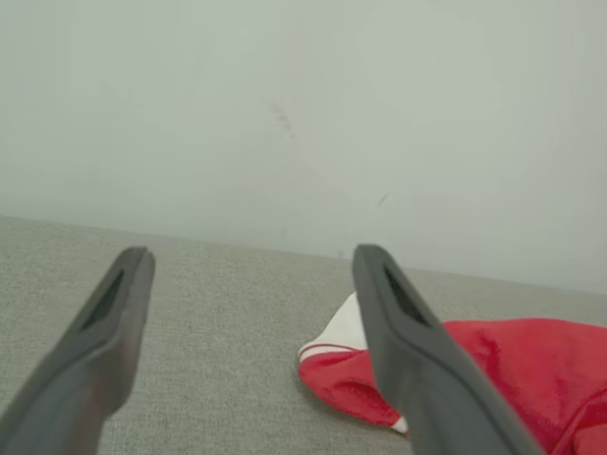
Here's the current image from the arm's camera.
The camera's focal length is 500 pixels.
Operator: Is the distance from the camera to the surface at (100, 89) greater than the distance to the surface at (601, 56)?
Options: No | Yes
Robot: No
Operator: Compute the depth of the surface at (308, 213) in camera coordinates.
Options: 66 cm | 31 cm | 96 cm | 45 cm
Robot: 66 cm
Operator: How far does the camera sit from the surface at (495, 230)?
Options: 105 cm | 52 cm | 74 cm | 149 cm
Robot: 74 cm
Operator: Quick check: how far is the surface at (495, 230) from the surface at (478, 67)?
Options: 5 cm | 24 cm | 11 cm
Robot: 24 cm
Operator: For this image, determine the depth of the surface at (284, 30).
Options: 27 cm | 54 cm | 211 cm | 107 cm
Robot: 54 cm
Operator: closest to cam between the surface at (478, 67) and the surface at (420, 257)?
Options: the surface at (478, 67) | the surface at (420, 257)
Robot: the surface at (478, 67)
